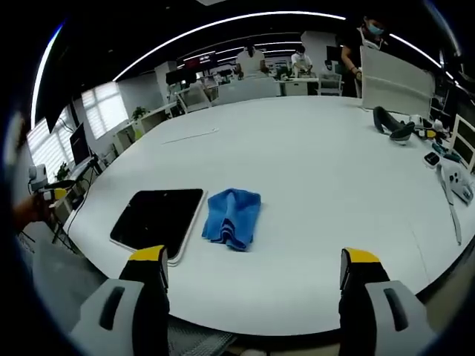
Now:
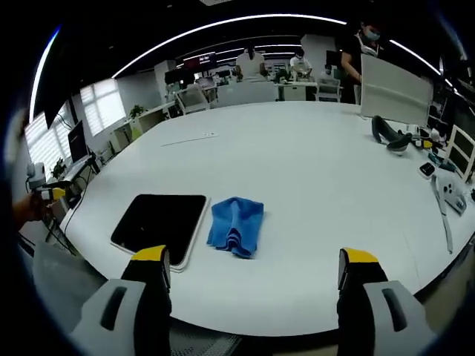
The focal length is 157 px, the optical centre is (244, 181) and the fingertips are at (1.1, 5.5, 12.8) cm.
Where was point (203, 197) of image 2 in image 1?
[200, 191]
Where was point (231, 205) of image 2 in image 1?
[228, 196]
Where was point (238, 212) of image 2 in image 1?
[234, 203]
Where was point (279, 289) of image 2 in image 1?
[276, 284]
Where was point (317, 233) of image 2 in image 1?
[316, 225]
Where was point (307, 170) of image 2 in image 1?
[307, 162]
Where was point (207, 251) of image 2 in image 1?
[202, 244]
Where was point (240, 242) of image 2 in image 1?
[234, 234]
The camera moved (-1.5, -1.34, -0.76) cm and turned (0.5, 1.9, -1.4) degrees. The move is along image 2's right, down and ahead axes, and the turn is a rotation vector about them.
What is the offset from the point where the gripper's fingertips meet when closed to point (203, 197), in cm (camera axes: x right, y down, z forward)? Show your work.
Match in image 1: (200, 191)
Lens distortion: small
With the camera's turn undone = (200, 191) rotated by (-0.5, -1.9, 1.4) degrees = (194, 191)
Parallax in x = 194 - 203 = -9 px, too small to triangulate
Depth by eye ≈ 30.9 cm
Right of the camera ≈ -8.4 cm
Down from the camera ≈ 3.4 cm
Offset = (right, down, depth) - fingertips = (-8.4, 3.4, 30.9) - (1.1, 5.5, 12.8) = (-9.5, -2.1, 18.1) cm
Would closing now pinch that exact spot? no
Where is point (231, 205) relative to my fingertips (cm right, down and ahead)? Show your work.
Match in image 1: (228, 196)
Lens distortion: small
With the camera's turn undone = (228, 196) rotated by (-0.5, -1.9, 1.4) degrees = (222, 197)
Parallax in x = 222 - 231 = -9 px, too small to triangulate
Depth by eye ≈ 26.2 cm
Right of the camera = (x - centre x) × depth / focal length = (231 - 244) × 26.2 / 157 = -2.2 cm
Down from the camera = (y - centre y) × depth / focal length = (205 - 181) × 26.2 / 157 = 4.0 cm
Offset = (right, down, depth) - fingertips = (-2.2, 4.0, 26.2) - (1.1, 5.5, 12.8) = (-3.3, -1.5, 13.4) cm
Would closing now pinch that exact spot? no
